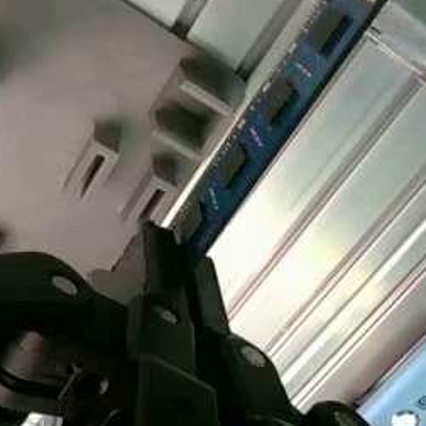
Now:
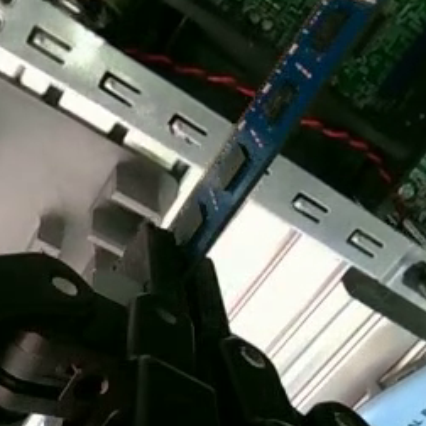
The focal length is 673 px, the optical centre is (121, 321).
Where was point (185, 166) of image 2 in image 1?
[250, 68]
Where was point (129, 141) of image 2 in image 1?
[193, 35]
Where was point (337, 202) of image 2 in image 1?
out of view
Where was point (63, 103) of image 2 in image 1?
out of view
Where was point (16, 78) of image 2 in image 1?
out of view
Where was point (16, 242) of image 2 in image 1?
[67, 152]
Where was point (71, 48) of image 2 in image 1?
out of view
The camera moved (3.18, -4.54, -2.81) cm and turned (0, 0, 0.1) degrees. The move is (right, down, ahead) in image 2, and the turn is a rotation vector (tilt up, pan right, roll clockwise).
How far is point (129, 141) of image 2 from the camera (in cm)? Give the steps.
Same point in image 1: (193, 35)
Lens distortion: small
Without the rotation = (193, 35) rotated by (0, 0, -0.1) degrees = (193, 35)
Disparity in y = 35 - 141 = -106 px
Pixels from centre = 35 - 321 = -286 px
Depth = (focal length * move down - pixels from centre * move ahead) / disparity = (673 * (-4.54) - (-286) * (-2.81)) / (-106) = (-3055.42 - 803.66) / (-106) = -3859.08 / (-106) = 36.4 cm
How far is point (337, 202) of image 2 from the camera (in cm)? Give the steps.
Same point in image 1: out of view, so can't triangulate
Estimated depth: about 19.9 cm
